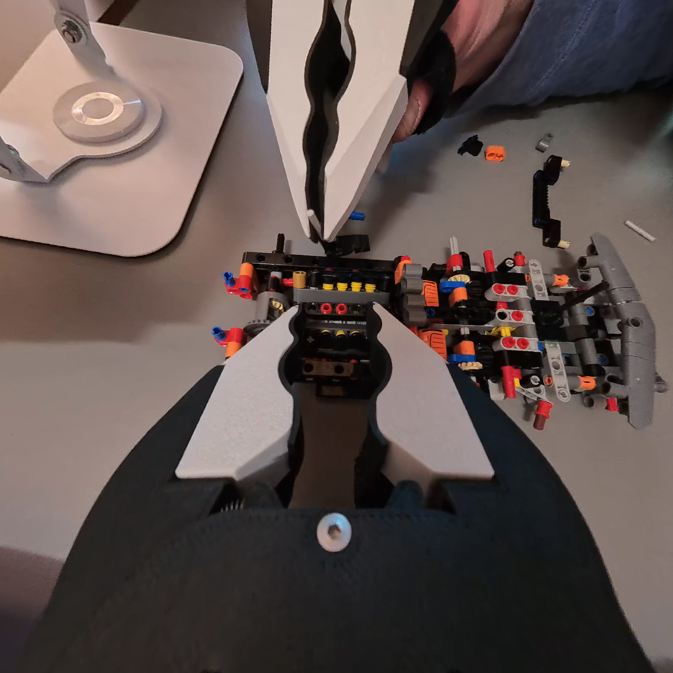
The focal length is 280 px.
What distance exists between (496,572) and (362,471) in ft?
0.379

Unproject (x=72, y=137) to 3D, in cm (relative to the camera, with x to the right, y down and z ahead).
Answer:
(-18.9, -14.3, 20.3)

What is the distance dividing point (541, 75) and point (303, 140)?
231 millimetres

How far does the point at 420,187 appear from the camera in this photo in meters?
0.225

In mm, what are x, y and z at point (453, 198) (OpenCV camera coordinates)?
(93, -109, 224)

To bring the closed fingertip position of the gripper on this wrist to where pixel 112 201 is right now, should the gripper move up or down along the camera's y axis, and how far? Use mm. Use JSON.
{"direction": "up", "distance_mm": 78}

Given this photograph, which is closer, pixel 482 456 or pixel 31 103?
pixel 482 456

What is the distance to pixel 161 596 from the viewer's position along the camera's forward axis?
42mm

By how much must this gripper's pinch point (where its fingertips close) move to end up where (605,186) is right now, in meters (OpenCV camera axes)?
(0.228, -0.112, 0.088)

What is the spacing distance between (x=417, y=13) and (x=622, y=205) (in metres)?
0.247

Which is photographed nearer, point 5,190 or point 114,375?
point 114,375

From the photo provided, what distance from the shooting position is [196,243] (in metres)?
0.195

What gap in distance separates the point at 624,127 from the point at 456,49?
253 millimetres

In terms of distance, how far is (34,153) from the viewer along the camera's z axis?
0.200 metres

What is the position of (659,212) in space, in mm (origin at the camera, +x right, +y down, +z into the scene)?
(268, -103, 235)

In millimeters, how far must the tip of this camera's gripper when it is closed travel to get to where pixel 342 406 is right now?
59

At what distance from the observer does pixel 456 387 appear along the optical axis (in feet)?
0.277

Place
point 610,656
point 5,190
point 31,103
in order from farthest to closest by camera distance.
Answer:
point 31,103, point 5,190, point 610,656

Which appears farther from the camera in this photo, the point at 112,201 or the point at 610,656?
the point at 112,201

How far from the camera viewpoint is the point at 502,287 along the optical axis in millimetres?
155

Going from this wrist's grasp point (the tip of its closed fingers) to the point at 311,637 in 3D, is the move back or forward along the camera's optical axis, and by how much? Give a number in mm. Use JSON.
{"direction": "back", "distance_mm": 113}

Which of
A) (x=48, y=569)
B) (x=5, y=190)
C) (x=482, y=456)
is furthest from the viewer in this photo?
(x=5, y=190)

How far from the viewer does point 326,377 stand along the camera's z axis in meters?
0.150

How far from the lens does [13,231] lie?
18.3cm

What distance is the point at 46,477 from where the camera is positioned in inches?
5.69

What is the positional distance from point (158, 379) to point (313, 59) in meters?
0.175

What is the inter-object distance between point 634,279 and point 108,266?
1.224 feet
